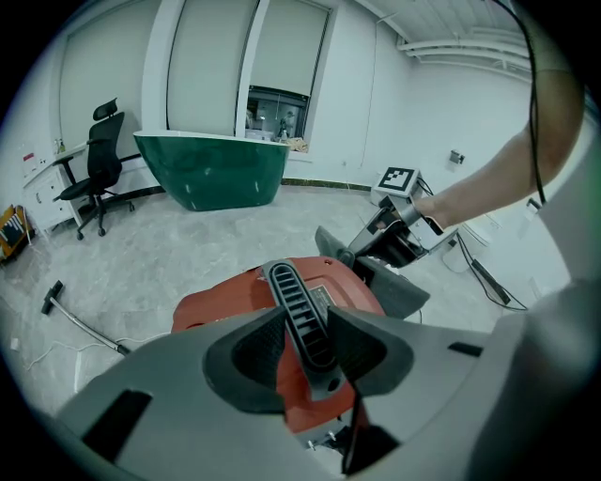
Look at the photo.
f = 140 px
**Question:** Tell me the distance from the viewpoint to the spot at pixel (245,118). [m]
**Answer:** 1.156 meters

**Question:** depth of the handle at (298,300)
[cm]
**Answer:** 11.6 centimeters

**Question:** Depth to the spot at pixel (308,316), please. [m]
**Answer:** 0.108 meters

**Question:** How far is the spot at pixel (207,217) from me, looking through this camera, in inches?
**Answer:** 37.8 inches

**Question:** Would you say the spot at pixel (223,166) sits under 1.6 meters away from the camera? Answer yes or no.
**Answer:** yes

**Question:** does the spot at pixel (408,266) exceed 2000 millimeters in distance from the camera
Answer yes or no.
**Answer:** no

